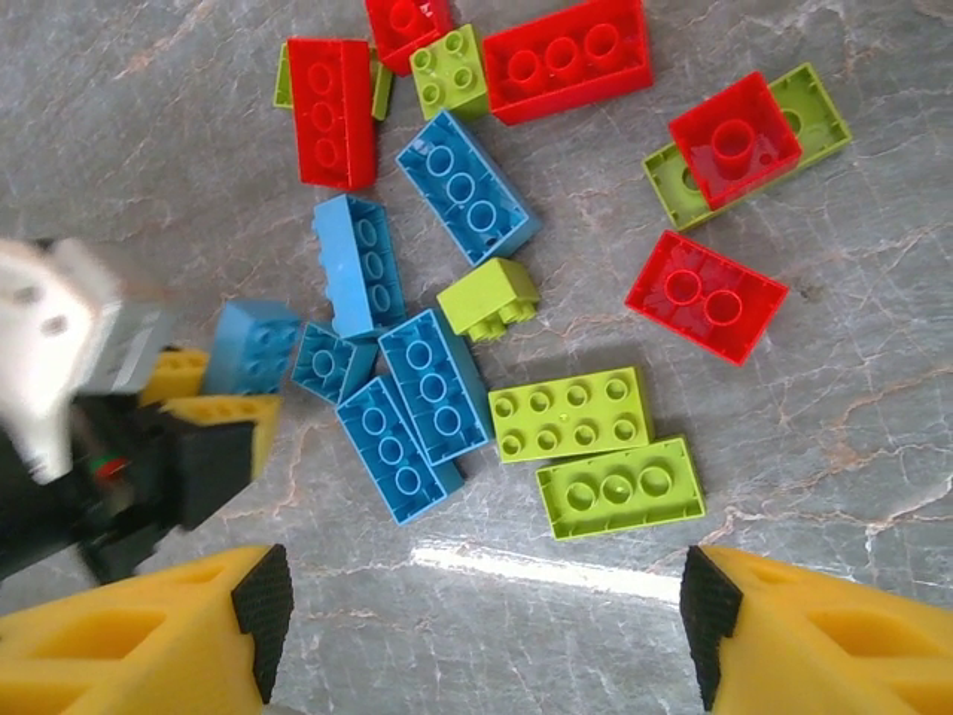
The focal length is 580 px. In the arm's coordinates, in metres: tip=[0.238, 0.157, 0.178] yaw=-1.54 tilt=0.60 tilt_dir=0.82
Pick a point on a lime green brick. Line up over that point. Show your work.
Lime green brick: at (644, 484)
Where the gripper would land: (651, 428)
Offset right in the image ≈ -0.004 m
Offset up in the image ≈ -0.025 m
Image right, in the arm's axes = (cos(yaw), sin(yaw)) = (cos(-1.54), sin(-1.54)) = (0.031, -1.000)
Image up, in the arm's axes = (-sin(yaw), cos(yaw)) = (1.000, 0.031)
Move = offset right · image right + offset up · image up = -0.004 · (0.031, -1.000) + (-0.025) · (1.000, 0.031) = (-0.025, 0.003) m
New position = tip + move = (0.238, 0.157) + (-0.025, 0.003) = (0.213, 0.160) m
Length of the move = √((-0.025)² + 0.003²) = 0.025 m
Lined up to begin with (within 0.02 m)? 0.025 ≥ 0.02, so no
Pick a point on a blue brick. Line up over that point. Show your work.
Blue brick: at (454, 175)
Where the gripper would land: (651, 428)
Offset right in the image ≈ -0.083 m
Offset up in the image ≈ 0.105 m
Image right, in the arm's axes = (cos(yaw), sin(yaw)) = (cos(-1.54), sin(-1.54)) = (0.031, -1.000)
Image up, in the arm's axes = (-sin(yaw), cos(yaw)) = (1.000, 0.031)
Move = offset right · image right + offset up · image up = -0.083 · (0.031, -1.000) + 0.105 · (1.000, 0.031) = (0.102, 0.086) m
New position = tip + move = (0.238, 0.157) + (0.102, 0.086) = (0.340, 0.243) m
Length of the move = √(0.102² + 0.086²) = 0.133 m
Lined up to begin with (within 0.02 m)? 0.133 ≥ 0.02, so no
